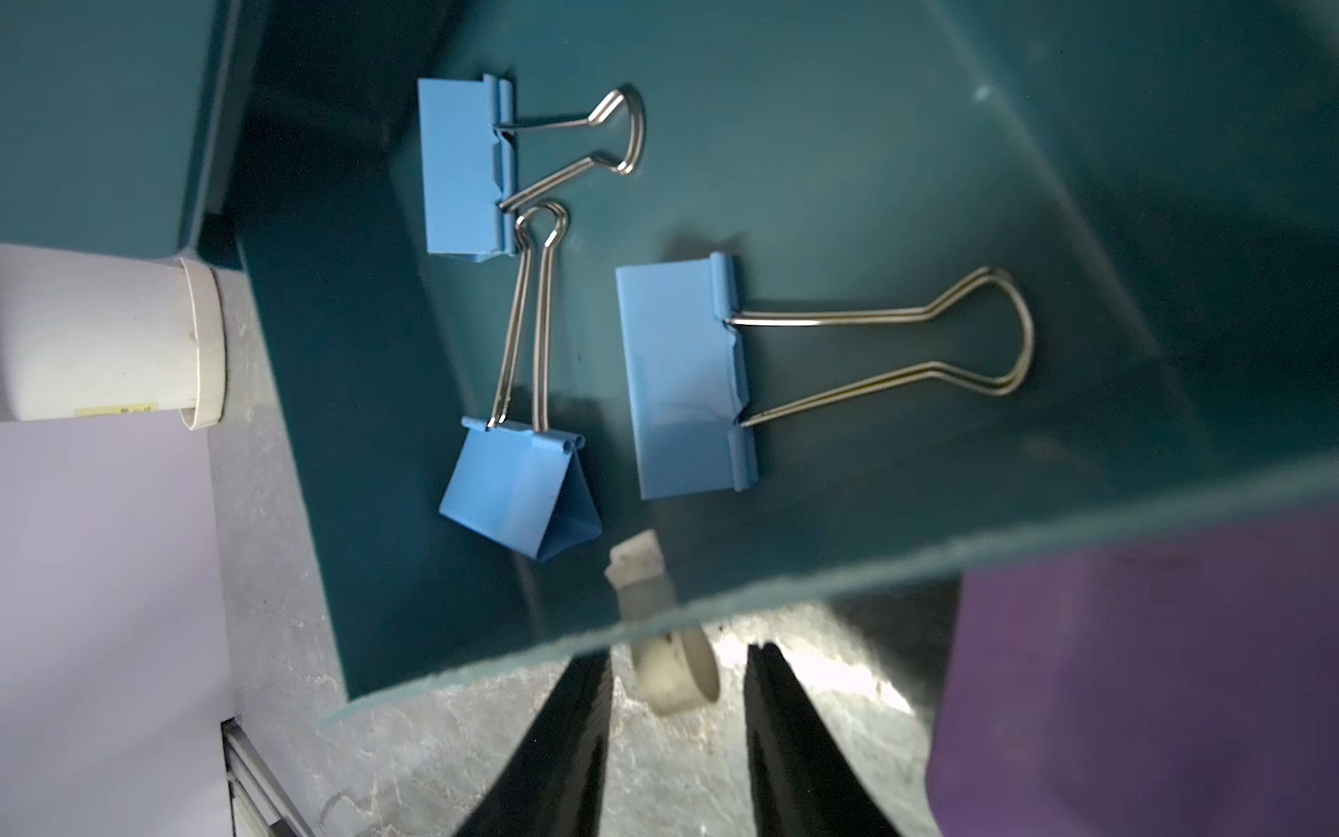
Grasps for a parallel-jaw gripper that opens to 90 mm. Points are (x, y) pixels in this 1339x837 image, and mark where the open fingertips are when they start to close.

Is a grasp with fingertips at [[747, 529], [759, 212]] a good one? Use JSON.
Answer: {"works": false, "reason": "slips"}

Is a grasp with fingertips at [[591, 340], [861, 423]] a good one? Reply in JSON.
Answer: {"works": false, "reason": "slips"}

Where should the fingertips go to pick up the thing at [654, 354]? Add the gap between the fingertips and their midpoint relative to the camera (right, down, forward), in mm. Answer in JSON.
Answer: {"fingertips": [[676, 199], [697, 540]], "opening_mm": 76, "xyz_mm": [4, -7, 113]}

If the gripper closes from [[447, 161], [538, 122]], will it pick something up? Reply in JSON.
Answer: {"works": false, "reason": "blocked"}

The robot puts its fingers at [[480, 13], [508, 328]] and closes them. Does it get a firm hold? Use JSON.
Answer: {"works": true}

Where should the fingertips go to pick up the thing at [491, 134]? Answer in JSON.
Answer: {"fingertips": [[487, 287], [499, 49]]}

